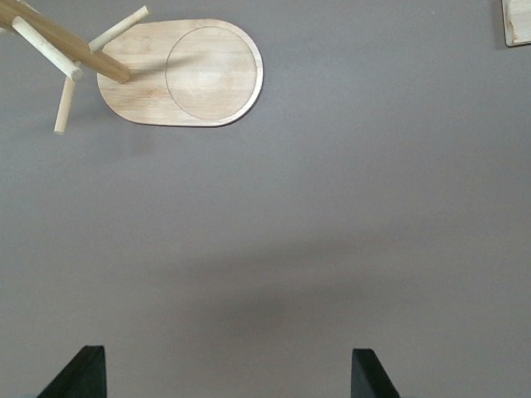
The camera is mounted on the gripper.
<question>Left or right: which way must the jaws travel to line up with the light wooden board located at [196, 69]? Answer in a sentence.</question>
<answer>From the hand's current position, the light wooden board located at [196, 69] is to the left.</answer>
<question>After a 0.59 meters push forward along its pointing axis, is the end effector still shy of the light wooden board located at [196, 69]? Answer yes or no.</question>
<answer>no</answer>
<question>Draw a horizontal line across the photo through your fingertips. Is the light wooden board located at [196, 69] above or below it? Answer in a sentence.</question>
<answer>The light wooden board located at [196, 69] appears above the fingertips in the photo.</answer>
